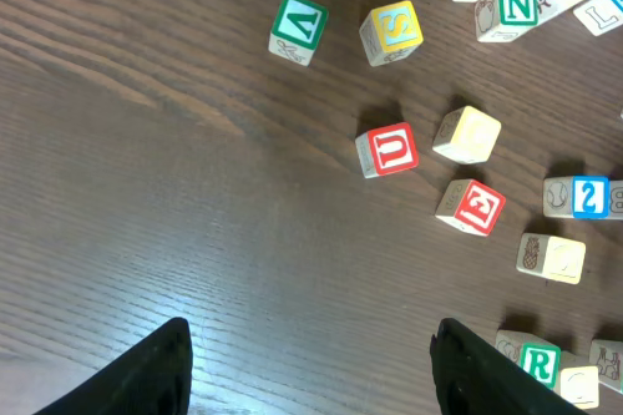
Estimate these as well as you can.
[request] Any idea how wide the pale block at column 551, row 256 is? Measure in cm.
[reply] 2.9 cm
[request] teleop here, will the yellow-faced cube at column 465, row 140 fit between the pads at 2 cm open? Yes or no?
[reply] No
